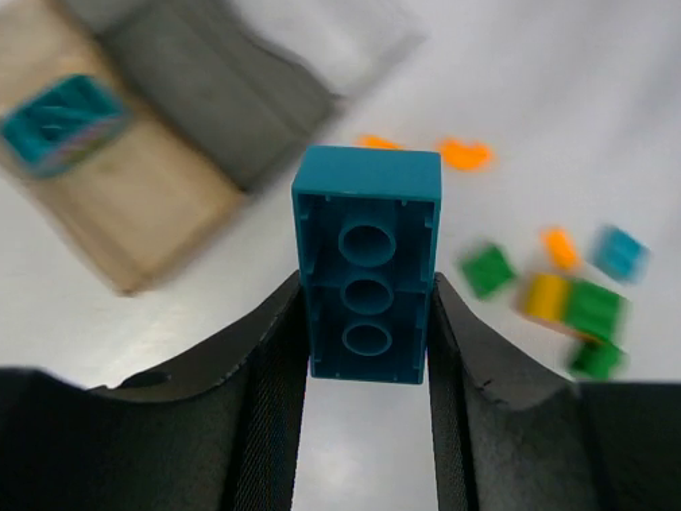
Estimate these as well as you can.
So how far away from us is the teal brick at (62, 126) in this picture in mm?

Estimated at 299 millimeters.

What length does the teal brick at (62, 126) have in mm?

Somewhere around 64 millimeters.

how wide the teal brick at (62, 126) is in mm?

I'd say 41 millimeters.

